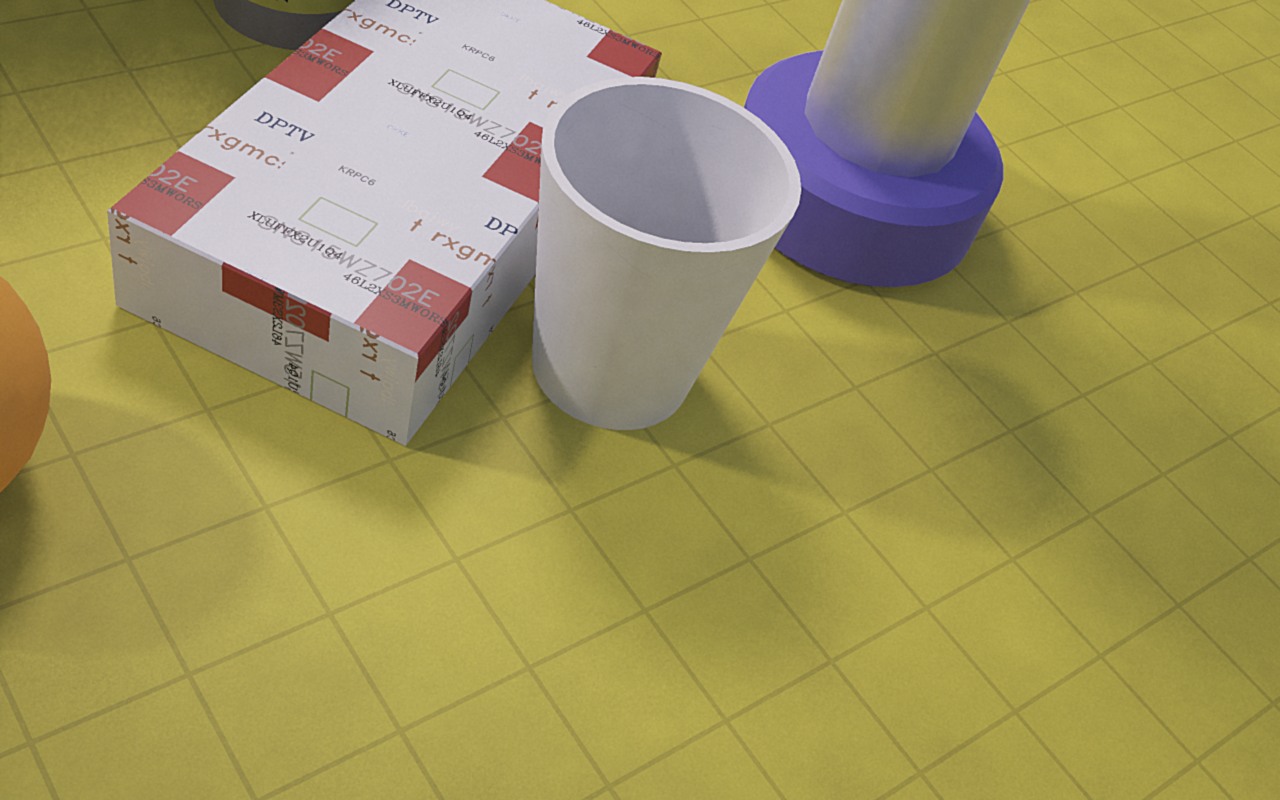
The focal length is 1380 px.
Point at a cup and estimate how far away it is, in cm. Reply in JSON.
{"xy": [630, 284], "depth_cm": 34.1}
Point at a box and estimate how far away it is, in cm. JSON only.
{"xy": [366, 201], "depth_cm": 38.0}
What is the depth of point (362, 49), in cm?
42.3
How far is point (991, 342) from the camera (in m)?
0.454
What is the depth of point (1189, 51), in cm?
61.0
